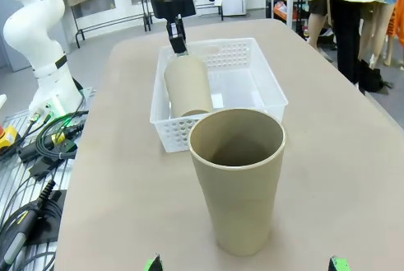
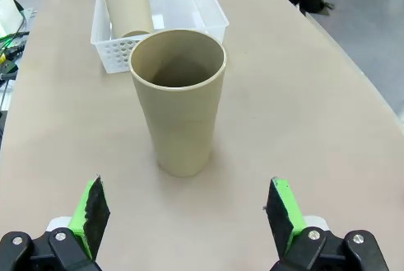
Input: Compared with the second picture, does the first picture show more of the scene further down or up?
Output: up
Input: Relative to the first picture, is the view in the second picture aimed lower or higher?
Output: lower
